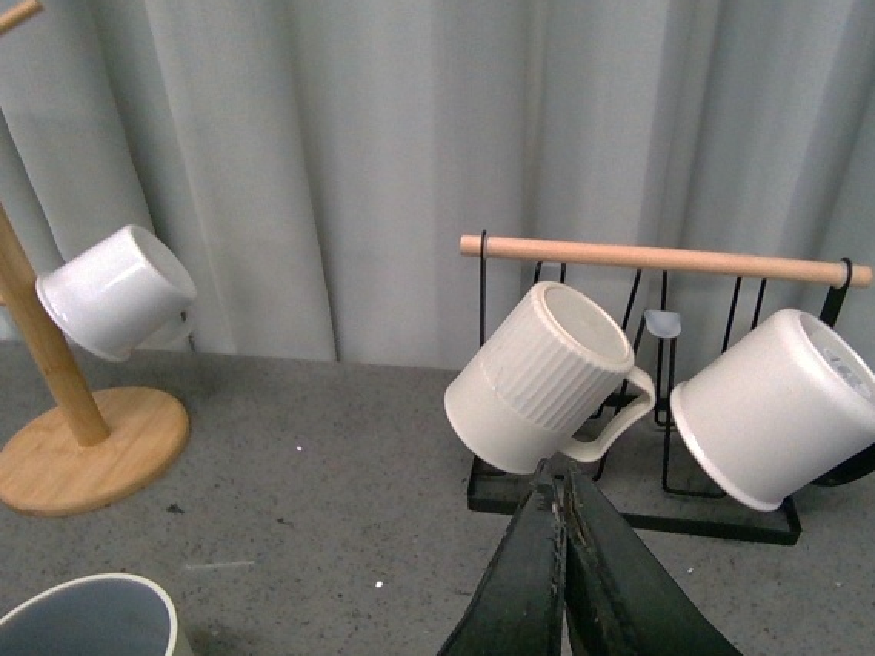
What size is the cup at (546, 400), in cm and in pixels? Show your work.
Physical span ≈ 11.4 cm
Endpoints: (493, 464), (614, 321)
Span in the image = √((614 − 493)² + (464 − 321)²) = 187 px
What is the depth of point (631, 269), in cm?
41.9
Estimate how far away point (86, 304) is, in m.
0.384
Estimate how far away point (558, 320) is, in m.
0.344
